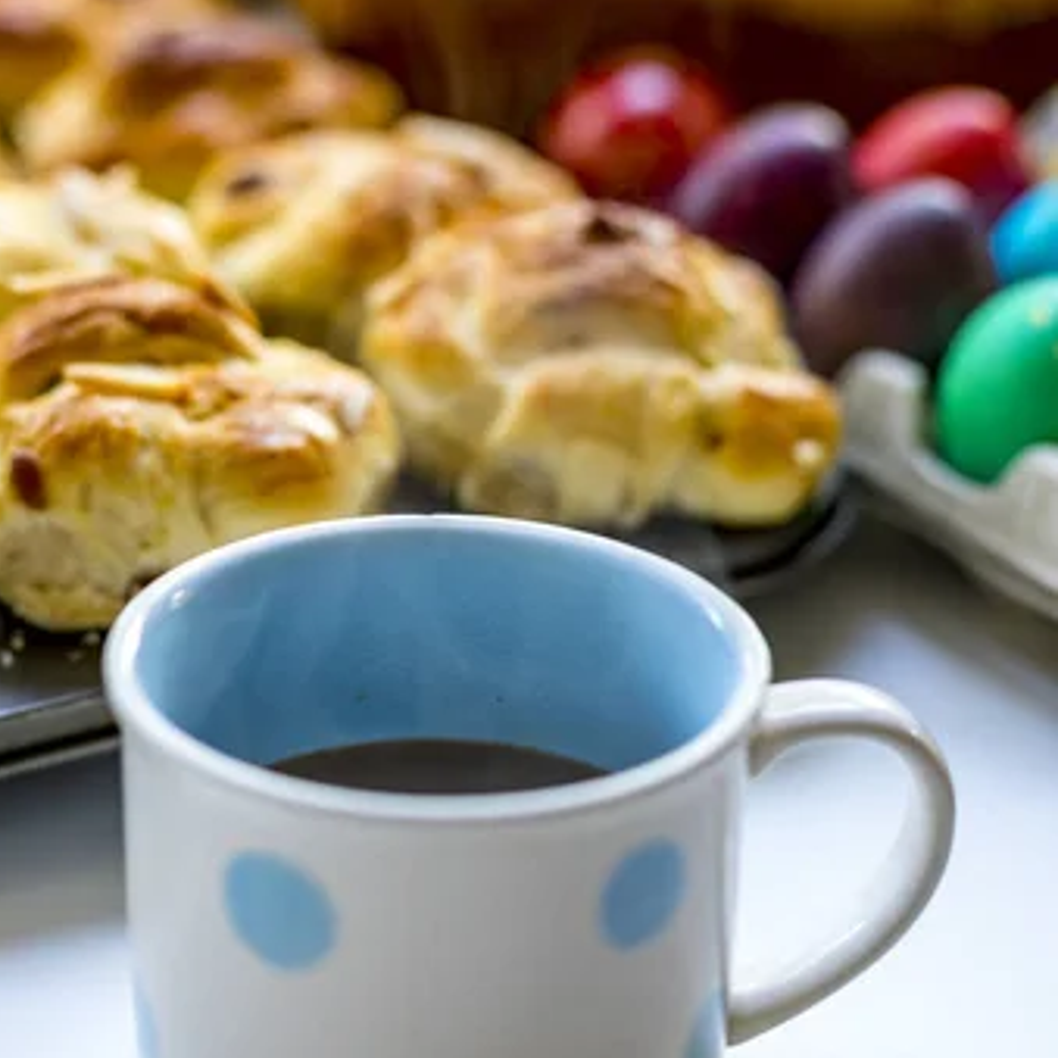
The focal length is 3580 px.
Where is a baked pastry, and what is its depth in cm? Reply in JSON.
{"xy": [600, 372], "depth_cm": 64.5}
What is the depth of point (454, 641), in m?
0.530
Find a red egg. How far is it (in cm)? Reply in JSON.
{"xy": [635, 126], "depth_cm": 80.5}
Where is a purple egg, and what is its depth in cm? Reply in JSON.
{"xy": [894, 276], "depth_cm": 70.0}
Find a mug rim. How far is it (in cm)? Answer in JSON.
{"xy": [435, 803], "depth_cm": 47.1}
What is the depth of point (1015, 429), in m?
0.663
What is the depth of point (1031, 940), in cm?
56.7
